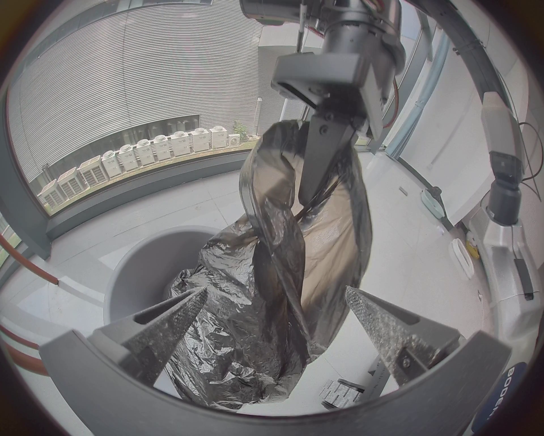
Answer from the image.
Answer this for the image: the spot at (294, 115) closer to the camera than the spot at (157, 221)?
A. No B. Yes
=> A
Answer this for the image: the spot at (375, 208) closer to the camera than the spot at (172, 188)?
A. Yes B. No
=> B
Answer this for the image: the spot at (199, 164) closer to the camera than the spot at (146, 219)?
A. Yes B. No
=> B
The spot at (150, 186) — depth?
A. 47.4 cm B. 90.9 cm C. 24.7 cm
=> A
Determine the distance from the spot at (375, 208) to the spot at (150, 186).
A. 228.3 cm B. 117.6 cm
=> B
